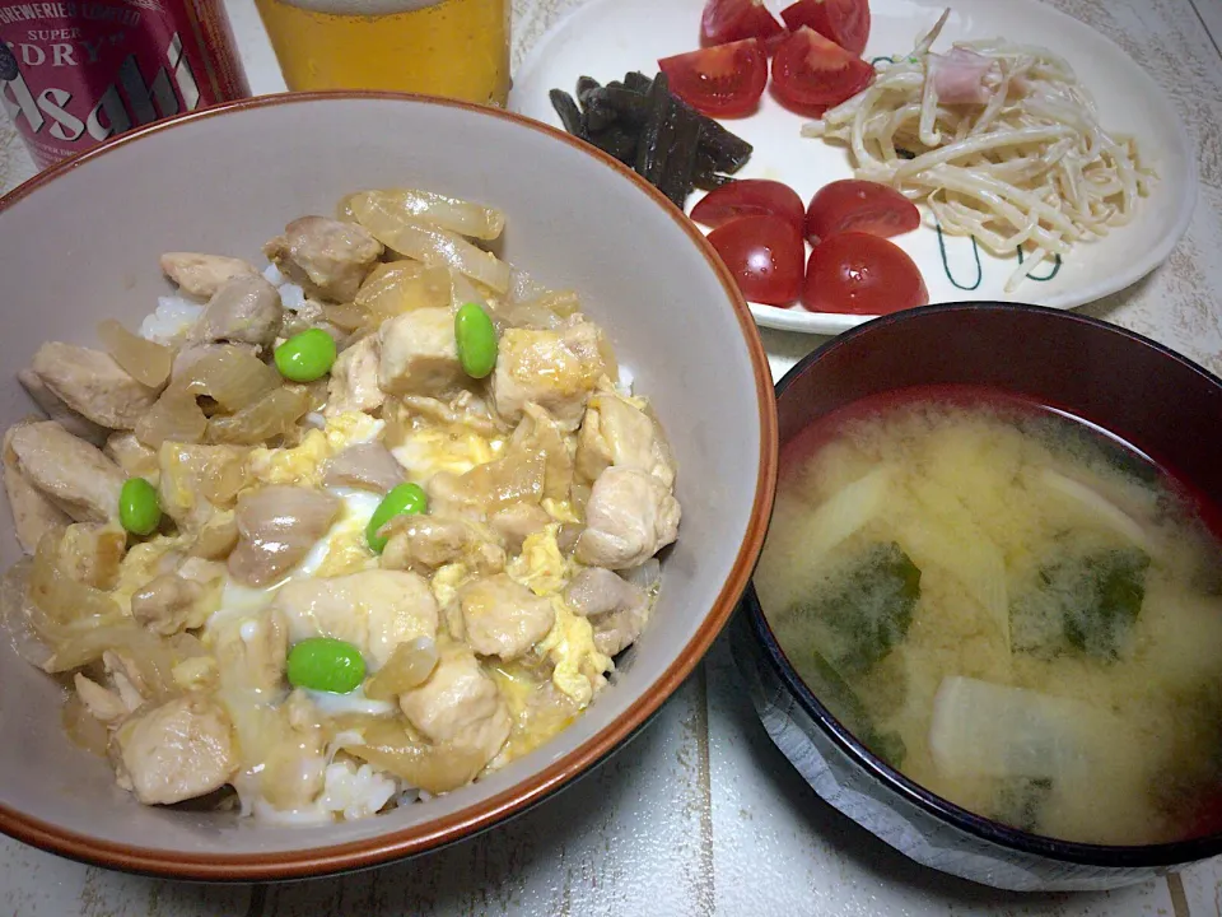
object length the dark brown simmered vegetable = 6cm
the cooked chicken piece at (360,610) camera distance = 24cm
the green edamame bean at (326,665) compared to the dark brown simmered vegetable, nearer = The green edamame bean
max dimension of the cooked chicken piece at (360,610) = 3cm
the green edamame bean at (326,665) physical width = 1cm
